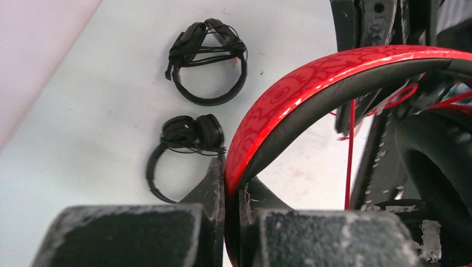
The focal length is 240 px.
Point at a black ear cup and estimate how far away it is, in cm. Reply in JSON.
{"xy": [225, 36], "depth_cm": 48.5}
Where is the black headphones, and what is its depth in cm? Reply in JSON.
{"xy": [187, 47], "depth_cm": 48.6}
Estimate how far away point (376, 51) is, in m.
0.094
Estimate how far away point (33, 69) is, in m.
0.515
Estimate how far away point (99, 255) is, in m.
0.030
